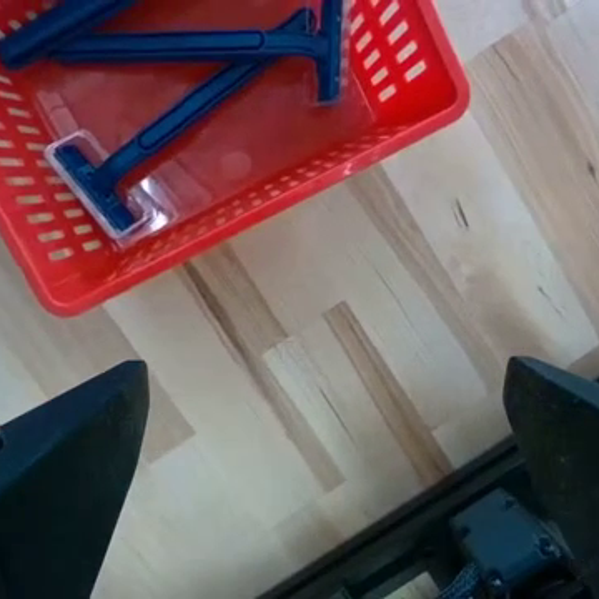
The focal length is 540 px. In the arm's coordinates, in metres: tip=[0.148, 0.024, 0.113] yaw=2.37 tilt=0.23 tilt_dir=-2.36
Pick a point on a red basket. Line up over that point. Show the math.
Red basket: pixel (275, 150)
Spot straight below the gripper: (310, 303)
Offset right in the picture ≈ -0.015 m
Offset up in the picture ≈ 0.065 m
Picture right, in the arm's axes = (cos(yaw), sin(yaw)) = (cos(2.37), sin(2.37)) = (-0.717, 0.697)
Picture up, in the arm's axes = (-sin(yaw), cos(yaw)) = (-0.697, -0.717)
Move = offset right × picture right + offset up × picture up = -0.015 × (-0.717, 0.697) + 0.065 × (-0.697, -0.717) = (-0.035, -0.057) m
New position = tip + move = (0.148, 0.024) + (-0.035, -0.057) = (0.113, -0.033) m
Distance to move = √((-0.035)² + (-0.057)²) = 0.067 m
Already lined up (within 0.02 m)? 0.067 ≥ 0.02, so no
